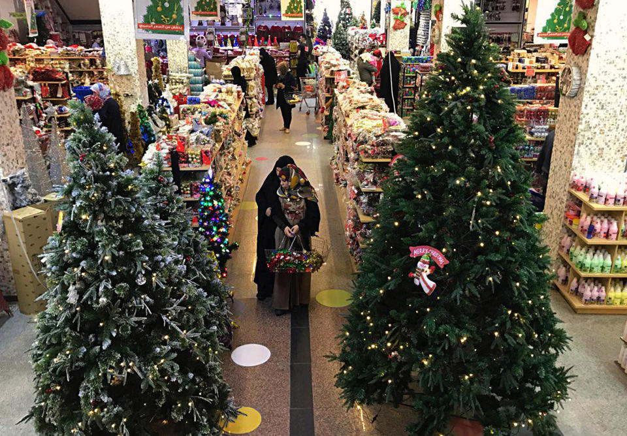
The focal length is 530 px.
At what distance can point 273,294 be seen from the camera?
17.8 feet

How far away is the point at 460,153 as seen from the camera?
3.13 metres

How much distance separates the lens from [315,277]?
621 centimetres

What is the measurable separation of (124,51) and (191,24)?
1457cm

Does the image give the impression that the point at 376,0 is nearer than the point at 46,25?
No

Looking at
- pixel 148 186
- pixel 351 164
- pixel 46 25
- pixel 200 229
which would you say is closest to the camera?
pixel 148 186

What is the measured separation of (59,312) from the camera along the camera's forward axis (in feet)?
9.40

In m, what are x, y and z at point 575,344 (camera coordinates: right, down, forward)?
(2.40, 1.16, 4.89)

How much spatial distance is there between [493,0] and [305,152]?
12.7 m

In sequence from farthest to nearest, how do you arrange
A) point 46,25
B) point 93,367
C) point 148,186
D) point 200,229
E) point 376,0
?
point 376,0 > point 46,25 > point 200,229 > point 148,186 > point 93,367

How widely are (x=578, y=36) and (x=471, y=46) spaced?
2.69m

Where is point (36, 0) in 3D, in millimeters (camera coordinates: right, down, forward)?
(-10635, -8330, 20453)

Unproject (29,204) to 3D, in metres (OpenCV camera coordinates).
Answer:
(-2.95, -0.14, 5.55)

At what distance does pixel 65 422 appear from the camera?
290 centimetres

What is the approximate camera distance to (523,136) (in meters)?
3.21

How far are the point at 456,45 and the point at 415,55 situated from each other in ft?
53.0

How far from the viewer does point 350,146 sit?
640cm

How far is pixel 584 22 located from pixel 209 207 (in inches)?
157

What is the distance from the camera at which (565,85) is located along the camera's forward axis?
546 centimetres

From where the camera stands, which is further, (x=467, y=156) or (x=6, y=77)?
(x=6, y=77)

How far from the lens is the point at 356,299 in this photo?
3697mm

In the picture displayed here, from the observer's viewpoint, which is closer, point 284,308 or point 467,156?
point 467,156

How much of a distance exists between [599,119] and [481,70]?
278 centimetres
